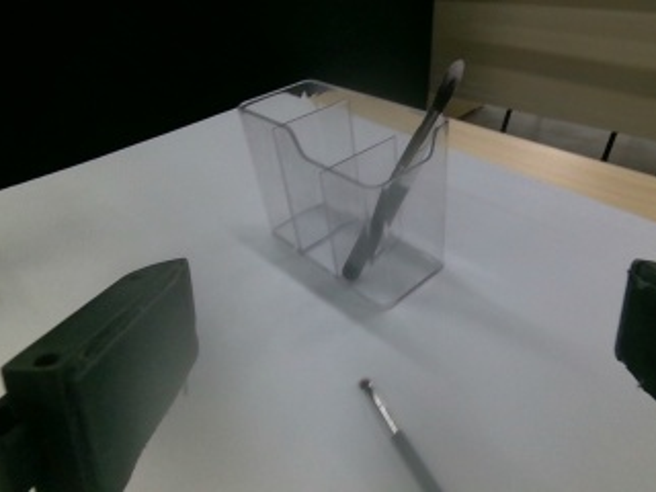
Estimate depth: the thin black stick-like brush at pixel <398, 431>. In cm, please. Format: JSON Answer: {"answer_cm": 20.2}
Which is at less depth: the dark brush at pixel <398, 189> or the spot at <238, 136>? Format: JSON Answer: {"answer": "dark brush at pixel <398, 189>"}
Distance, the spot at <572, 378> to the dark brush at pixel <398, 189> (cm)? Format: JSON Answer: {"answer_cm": 12.6}
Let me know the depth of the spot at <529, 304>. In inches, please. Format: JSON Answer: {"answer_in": 9.8}
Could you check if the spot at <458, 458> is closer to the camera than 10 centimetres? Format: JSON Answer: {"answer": false}
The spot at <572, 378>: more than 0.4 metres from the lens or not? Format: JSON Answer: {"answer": false}
